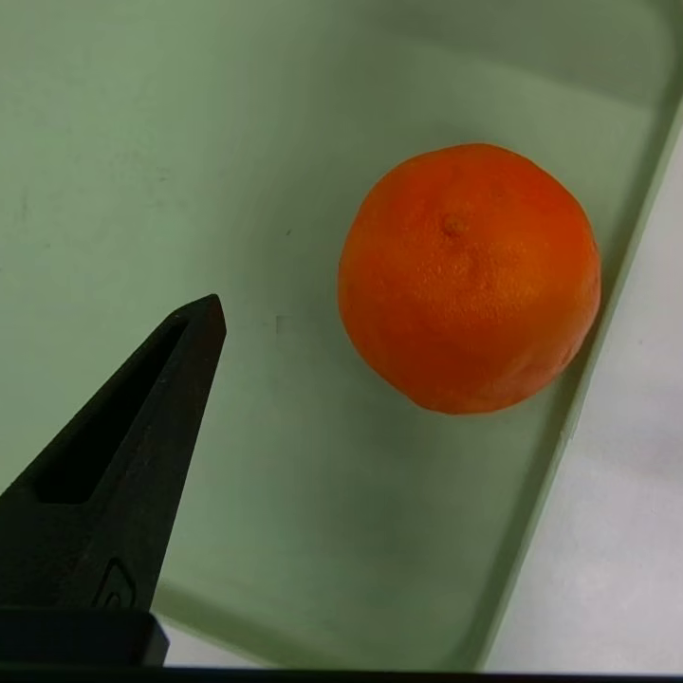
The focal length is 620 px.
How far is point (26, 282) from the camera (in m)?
0.237
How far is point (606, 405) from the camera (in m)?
0.216
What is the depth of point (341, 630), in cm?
22.4
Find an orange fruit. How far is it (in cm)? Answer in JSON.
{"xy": [469, 278], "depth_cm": 14.5}
